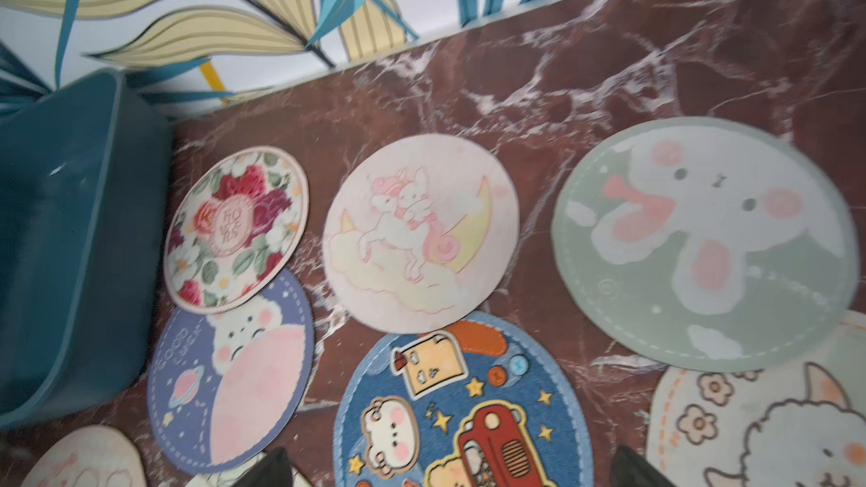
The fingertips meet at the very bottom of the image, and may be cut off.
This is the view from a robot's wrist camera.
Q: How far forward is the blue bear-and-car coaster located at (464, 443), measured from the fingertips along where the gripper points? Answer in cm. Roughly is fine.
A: Estimated 9 centimeters.
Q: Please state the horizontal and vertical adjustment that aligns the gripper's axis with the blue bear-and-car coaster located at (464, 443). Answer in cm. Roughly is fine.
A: Go 1 centimeter right and 11 centimeters down.
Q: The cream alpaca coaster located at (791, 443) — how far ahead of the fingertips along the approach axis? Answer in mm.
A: 62 millimeters from the fingertips.
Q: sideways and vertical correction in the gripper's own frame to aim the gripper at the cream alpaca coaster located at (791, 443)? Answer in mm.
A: It's 193 millimeters right and 70 millimeters down.
